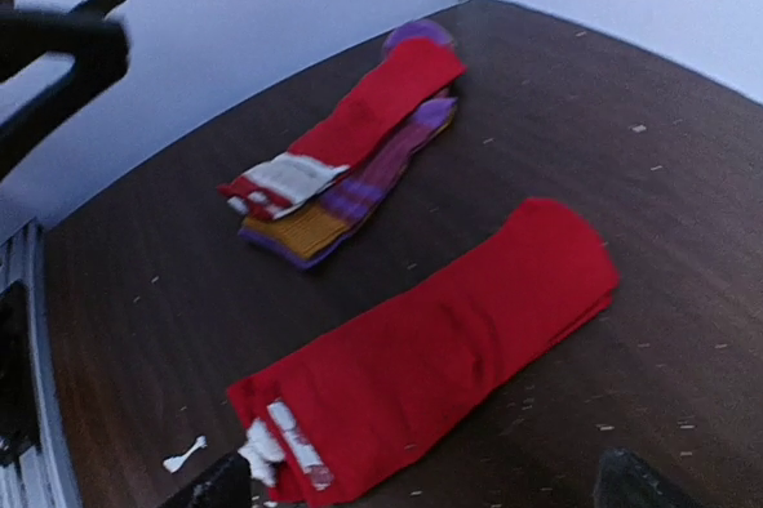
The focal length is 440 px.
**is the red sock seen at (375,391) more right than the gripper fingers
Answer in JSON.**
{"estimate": false}

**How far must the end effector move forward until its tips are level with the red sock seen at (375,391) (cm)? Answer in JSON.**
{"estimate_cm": 10.7}

